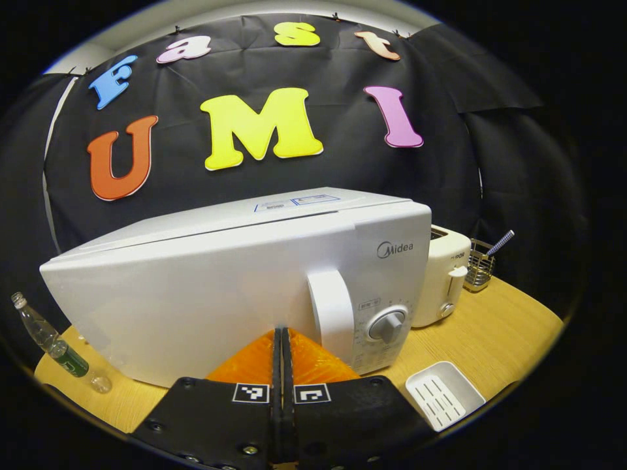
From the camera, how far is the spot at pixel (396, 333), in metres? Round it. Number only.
0.15

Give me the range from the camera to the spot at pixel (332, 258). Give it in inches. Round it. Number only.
5

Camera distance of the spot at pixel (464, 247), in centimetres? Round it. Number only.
23

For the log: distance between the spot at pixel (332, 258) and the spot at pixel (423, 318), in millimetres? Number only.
243

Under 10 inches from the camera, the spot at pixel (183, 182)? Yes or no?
no

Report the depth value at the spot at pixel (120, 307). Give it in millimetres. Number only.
99

